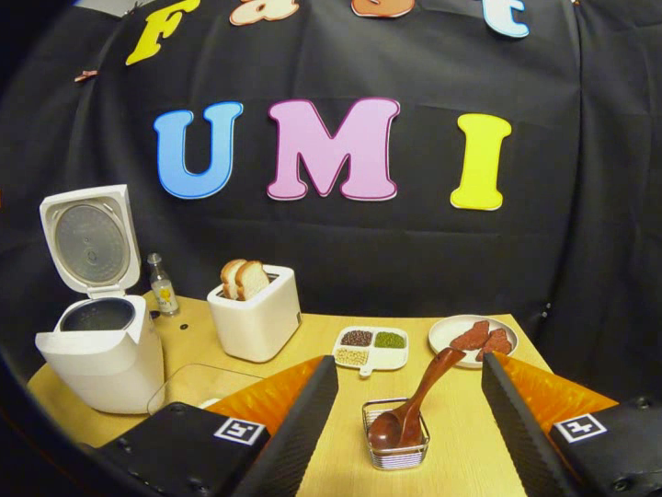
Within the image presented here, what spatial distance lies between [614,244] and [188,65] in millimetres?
1467

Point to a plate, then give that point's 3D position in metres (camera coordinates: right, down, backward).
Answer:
(446, 333), at (0.254, 0.229, -0.618)

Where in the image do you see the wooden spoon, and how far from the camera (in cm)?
[412, 405], 30.8 cm

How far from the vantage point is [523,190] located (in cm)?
70.2

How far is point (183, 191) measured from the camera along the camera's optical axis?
2.758ft

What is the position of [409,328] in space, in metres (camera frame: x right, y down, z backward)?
(0.183, 0.224, -0.683)

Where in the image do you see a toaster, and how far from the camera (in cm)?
(255, 318), 55.1 cm

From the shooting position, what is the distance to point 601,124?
517mm

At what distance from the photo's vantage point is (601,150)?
541 mm

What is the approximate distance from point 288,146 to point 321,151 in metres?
0.10

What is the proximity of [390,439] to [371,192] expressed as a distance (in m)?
0.66

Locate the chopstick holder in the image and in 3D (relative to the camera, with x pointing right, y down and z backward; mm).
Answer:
(396, 447), at (56, 275, -275)

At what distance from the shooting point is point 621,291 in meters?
0.50

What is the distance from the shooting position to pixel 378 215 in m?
0.80

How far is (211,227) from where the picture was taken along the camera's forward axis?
87.9cm

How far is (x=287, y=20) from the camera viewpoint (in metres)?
0.68

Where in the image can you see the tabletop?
(453, 479)

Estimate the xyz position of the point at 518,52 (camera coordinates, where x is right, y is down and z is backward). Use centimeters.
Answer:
(52.3, -69.1, -57.3)

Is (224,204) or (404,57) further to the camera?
(224,204)

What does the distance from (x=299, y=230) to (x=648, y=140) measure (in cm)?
103.6

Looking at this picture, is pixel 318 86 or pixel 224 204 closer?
pixel 318 86
